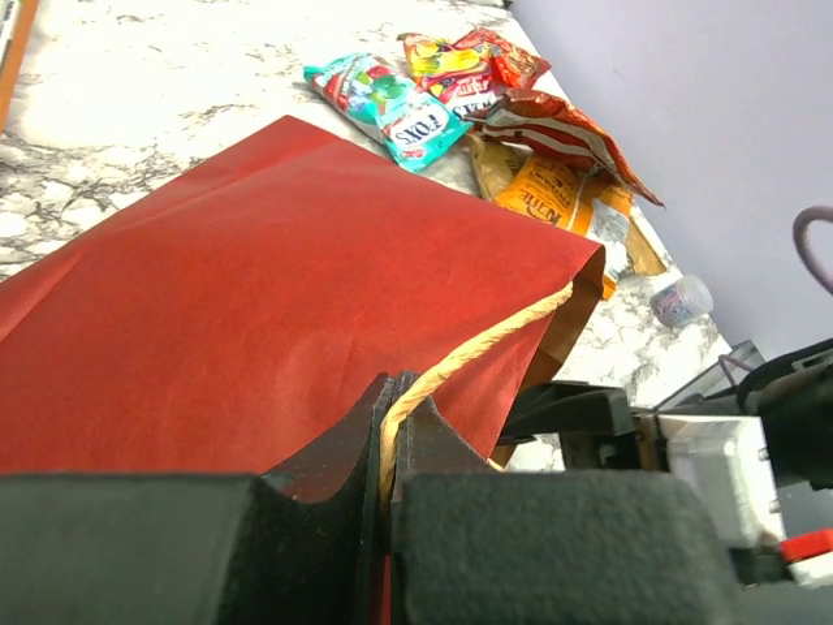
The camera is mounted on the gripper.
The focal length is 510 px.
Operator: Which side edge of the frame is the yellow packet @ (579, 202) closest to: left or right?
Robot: Right
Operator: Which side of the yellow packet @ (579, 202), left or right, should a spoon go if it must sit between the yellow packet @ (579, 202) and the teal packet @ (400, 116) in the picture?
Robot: Left
